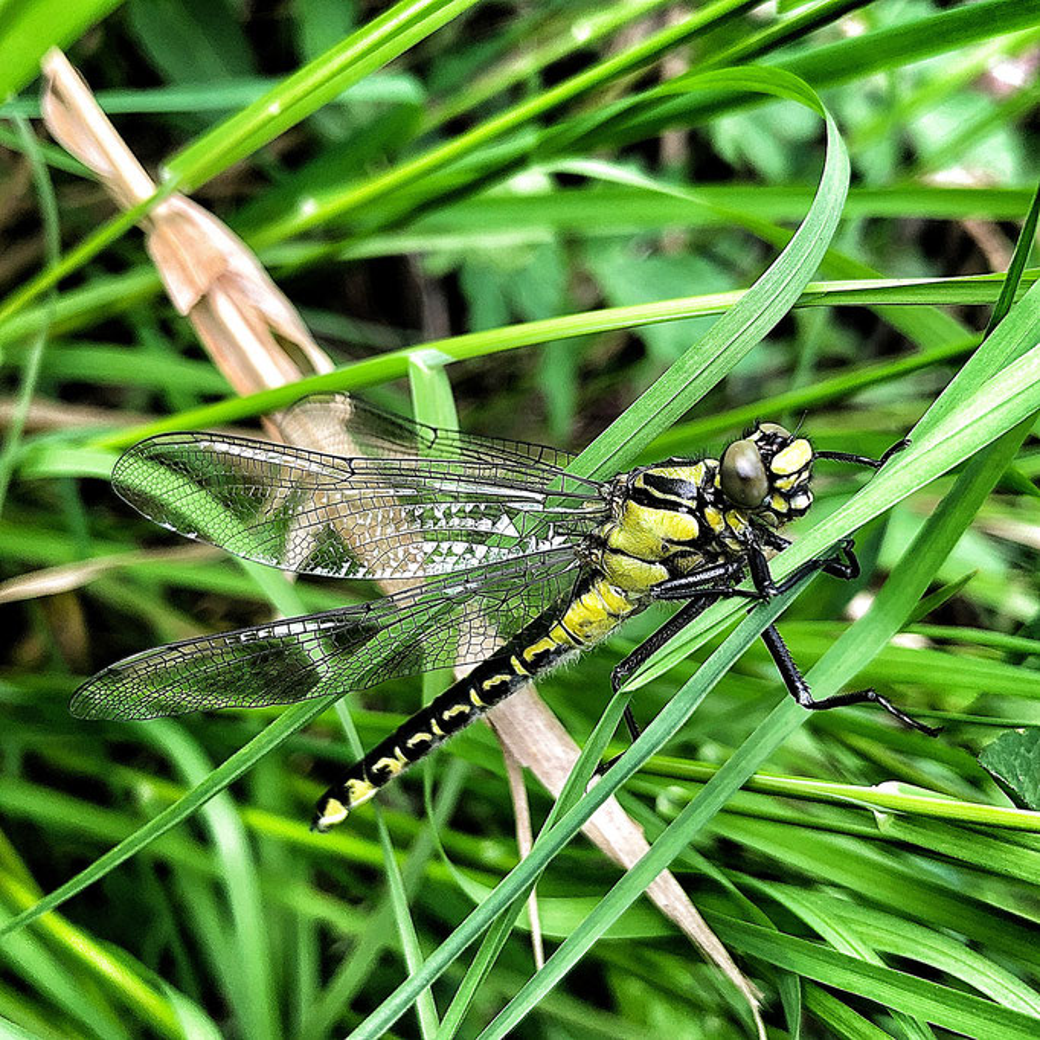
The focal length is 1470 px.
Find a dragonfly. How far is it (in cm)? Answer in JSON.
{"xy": [455, 566], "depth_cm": 10.1}
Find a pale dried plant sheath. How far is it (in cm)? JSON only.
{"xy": [287, 356], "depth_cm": 11.1}
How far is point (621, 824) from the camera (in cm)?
9.2
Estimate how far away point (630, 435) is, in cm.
8.5
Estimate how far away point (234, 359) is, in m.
0.107
